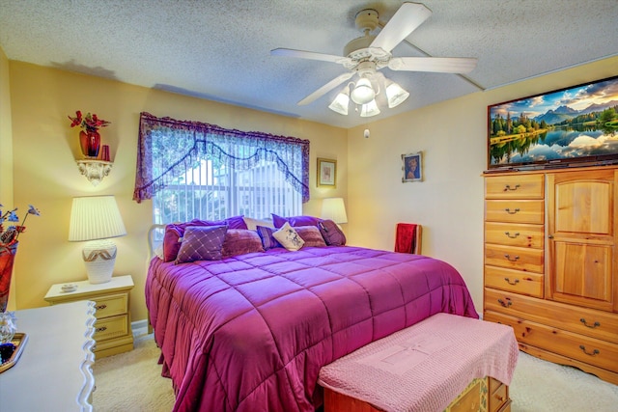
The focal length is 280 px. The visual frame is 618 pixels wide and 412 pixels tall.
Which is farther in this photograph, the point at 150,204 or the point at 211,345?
the point at 150,204

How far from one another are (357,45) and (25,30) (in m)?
2.30

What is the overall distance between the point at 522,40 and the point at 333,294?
2330 millimetres

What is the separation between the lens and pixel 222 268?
7.10 ft

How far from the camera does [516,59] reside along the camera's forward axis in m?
2.40

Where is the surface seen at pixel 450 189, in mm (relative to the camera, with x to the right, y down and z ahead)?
(1696, -197, 3385)

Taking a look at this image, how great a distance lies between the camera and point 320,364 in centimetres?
144

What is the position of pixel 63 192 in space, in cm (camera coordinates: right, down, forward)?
(-223, -12, 256)

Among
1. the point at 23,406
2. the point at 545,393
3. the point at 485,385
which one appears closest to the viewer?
the point at 23,406

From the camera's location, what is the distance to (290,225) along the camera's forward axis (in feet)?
11.0

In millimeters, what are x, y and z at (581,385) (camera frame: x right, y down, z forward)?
(1982, 1305, 2051)

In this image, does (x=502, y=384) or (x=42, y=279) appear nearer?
(x=502, y=384)

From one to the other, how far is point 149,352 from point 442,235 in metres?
3.34

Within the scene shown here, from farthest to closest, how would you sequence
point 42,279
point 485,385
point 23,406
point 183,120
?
point 183,120 > point 42,279 > point 485,385 > point 23,406

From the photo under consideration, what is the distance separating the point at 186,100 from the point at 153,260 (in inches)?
70.4

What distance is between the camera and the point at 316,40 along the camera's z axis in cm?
208

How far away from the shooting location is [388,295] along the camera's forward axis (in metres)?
1.81

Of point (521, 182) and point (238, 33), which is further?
point (521, 182)

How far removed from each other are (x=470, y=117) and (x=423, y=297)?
228 cm

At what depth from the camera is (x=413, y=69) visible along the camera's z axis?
1896mm

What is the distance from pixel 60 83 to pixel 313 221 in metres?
2.84

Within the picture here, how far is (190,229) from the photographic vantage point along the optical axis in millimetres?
2602

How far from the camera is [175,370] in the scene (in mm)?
1707
